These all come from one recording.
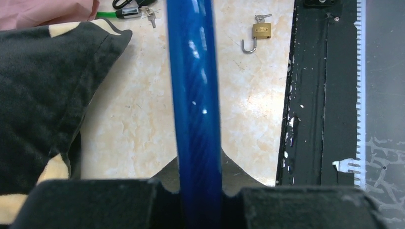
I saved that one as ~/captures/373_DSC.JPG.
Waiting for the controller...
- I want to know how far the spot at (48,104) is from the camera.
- Around 13.0 inches.
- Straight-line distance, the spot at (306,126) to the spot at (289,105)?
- Around 1.9 inches.
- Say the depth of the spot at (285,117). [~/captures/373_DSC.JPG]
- Around 15.5 inches.
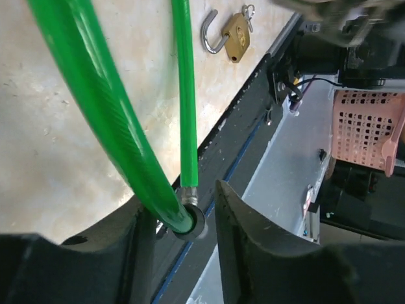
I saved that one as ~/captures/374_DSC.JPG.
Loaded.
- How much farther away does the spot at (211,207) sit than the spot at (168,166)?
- Around 2.7 inches.
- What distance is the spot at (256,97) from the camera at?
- Around 14.3 inches.
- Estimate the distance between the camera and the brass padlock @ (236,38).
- Around 11.0 inches.
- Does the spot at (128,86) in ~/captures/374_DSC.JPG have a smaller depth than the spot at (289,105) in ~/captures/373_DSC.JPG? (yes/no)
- Yes.
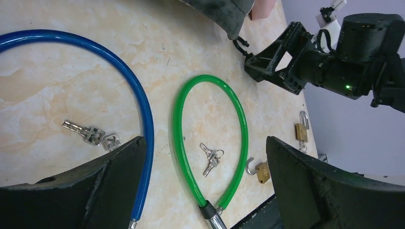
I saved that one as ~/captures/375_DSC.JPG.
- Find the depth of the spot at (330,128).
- Around 30.1 inches.
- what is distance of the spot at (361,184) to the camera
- Around 2.5 inches.
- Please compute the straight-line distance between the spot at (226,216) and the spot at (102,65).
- Around 11.7 inches.
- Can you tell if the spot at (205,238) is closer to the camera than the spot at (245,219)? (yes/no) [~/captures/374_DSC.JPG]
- No.
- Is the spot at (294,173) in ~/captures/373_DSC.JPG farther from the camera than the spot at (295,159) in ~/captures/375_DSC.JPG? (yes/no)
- Yes.
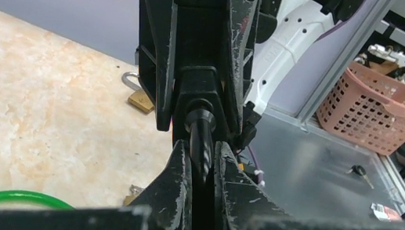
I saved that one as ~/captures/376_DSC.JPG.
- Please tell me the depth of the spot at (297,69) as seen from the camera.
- Around 33.8 inches.
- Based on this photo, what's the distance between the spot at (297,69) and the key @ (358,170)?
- Around 11.5 inches.
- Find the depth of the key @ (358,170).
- Around 32.6 inches.
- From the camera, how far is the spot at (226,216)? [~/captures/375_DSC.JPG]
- Around 13.7 inches.
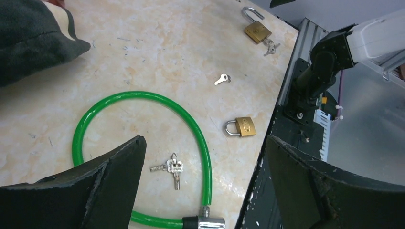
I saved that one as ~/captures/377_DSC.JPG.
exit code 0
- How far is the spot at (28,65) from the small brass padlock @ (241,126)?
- Around 12.3 inches.
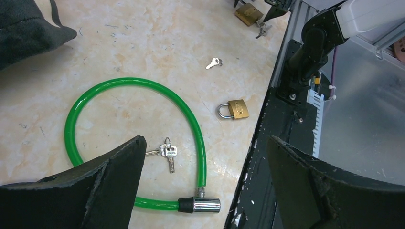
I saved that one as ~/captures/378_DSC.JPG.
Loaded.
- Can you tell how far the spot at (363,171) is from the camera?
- Around 16.0 inches.
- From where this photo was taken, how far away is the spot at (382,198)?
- Around 2.0 inches.
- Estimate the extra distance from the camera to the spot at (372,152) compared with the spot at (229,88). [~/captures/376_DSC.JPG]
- Around 30.8 inches.
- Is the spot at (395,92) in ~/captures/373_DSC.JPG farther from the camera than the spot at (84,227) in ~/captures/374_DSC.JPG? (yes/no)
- Yes.
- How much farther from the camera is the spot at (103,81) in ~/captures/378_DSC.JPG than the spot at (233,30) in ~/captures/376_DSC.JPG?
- 6.1 inches.
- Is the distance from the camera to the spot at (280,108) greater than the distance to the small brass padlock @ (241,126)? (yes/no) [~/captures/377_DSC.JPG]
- Yes.
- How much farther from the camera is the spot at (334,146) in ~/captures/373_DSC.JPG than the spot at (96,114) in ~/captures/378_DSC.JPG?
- 1.9 inches.
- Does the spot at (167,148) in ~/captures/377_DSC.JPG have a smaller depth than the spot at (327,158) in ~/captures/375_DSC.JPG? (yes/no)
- Yes.
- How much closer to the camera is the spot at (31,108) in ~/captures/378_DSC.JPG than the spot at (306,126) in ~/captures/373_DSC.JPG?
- 3.6 inches.
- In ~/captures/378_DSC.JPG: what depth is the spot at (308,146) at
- Around 15.5 inches.
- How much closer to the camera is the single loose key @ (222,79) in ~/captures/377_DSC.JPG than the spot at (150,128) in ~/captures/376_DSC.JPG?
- 9.0 inches.
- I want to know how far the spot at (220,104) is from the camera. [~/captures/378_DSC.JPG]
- Around 15.0 inches.
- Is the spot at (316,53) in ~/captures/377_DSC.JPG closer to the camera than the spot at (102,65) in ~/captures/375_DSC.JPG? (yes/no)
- No.
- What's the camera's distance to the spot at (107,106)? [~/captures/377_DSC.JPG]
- Around 12.9 inches.
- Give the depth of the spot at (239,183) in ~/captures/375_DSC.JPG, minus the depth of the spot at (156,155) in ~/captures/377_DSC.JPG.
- 2.2 inches.
